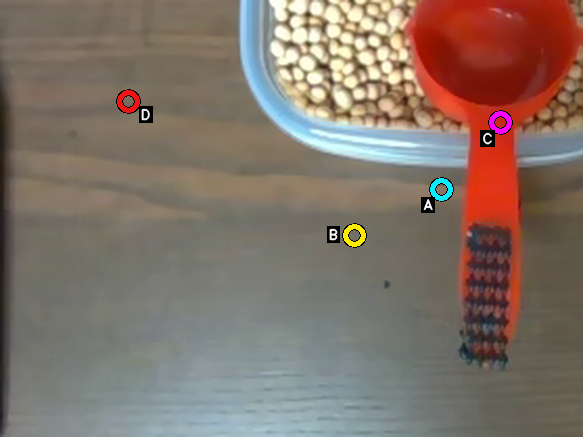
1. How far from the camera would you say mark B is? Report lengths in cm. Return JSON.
{"estimate_cm": 33}
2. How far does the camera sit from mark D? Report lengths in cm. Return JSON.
{"estimate_cm": 35}
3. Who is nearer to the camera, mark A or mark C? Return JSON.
{"estimate": "mark C"}
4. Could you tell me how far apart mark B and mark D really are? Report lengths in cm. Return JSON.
{"estimate_cm": 13}
